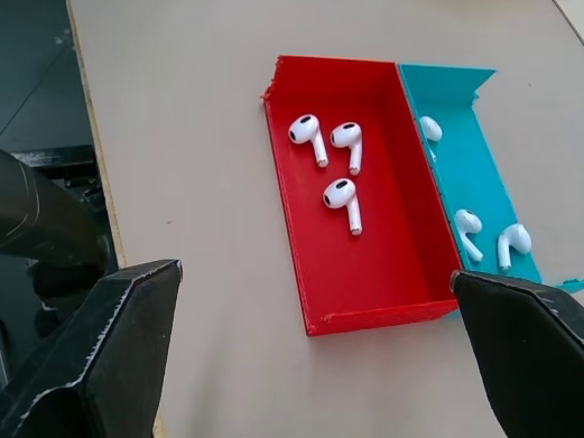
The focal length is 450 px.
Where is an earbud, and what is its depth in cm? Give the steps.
Pixel: (305, 129)
Edge pixels: (295, 120), (326, 151)
Apparent size = sqrt((326 - 295)**2 + (151 - 120)**2) = 44 px
Actual size ~ 2.4 cm
Distance from the camera = focal length * actual size / apparent size = 450 * 2.4 / 44 = 24.5 cm
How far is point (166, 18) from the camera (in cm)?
28.1
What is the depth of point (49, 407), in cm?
5.5
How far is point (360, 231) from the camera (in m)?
0.240
